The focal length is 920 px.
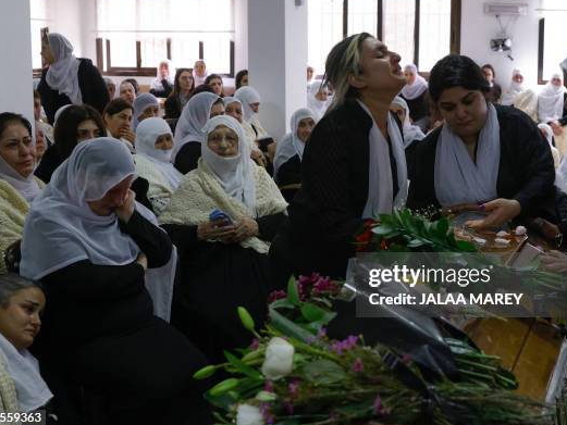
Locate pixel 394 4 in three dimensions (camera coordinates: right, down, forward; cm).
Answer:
(209, -391, 1728)

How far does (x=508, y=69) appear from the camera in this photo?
16.8 m

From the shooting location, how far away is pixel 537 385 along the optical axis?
2.03m

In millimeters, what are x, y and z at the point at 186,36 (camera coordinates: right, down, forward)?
(-1852, -3371, 17599)

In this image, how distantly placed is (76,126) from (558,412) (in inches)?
133

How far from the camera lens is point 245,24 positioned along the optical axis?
1686 centimetres

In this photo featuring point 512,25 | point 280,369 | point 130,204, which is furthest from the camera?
point 512,25

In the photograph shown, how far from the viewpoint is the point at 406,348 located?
5.35 ft

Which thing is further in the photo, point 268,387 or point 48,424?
point 48,424

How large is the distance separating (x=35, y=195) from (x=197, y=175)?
0.98 m

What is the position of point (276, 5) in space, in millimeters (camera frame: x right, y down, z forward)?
(-62, -1970, 8756)

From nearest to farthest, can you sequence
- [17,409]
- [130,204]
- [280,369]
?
[280,369] → [17,409] → [130,204]

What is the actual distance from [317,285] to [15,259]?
2143mm

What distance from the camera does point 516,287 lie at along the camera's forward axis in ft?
8.19

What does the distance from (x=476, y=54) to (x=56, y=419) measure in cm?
1497

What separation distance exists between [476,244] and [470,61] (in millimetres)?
883

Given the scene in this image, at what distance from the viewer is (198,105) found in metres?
7.02

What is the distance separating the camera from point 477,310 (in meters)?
2.31

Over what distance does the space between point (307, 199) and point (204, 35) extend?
15002 mm

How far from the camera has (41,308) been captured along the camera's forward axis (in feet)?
10.8

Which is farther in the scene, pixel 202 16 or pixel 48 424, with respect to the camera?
pixel 202 16

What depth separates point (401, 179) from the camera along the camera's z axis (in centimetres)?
310

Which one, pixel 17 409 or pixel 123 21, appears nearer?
pixel 17 409
